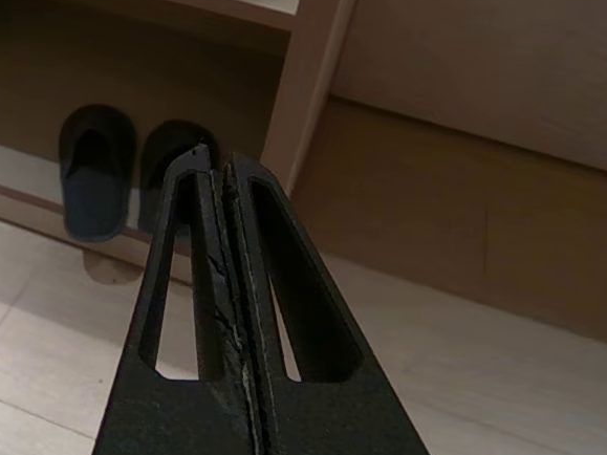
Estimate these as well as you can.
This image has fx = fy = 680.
[INFO] more distant of pixel [595, 385] / pixel [472, 85]: pixel [472, 85]
[INFO] shallower of pixel [527, 207] and pixel [33, 167]: pixel [33, 167]
[INFO] pixel [423, 133] distance from lens (metres): 1.26
[INFO] pixel [527, 207] / pixel [452, 44] distance (metres): 0.29
[INFO] pixel [452, 44] distance from lens (metres): 1.18
[INFO] pixel [43, 355] camera range (metres): 0.81
[INFO] real distance pixel [595, 385] to pixel [33, 167] (metres): 0.81
